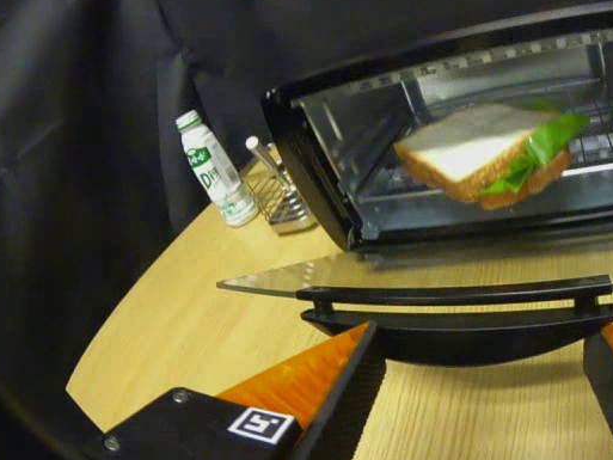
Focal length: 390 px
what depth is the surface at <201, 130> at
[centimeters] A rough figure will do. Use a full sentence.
The z-distance from the camera to the surface at <201, 130> is 51 cm.

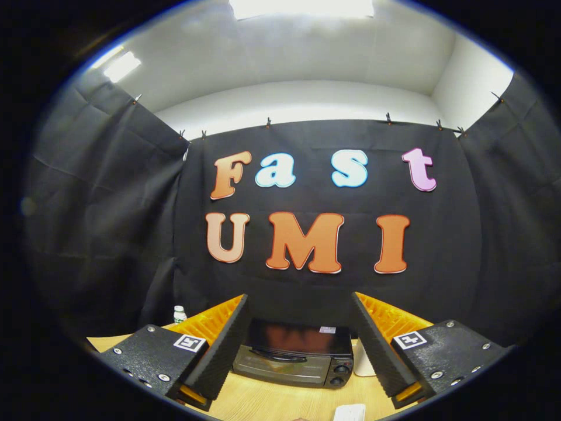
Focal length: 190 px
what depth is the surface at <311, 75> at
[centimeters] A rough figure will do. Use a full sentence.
The z-distance from the camera to the surface at <311, 75> is 189 cm.

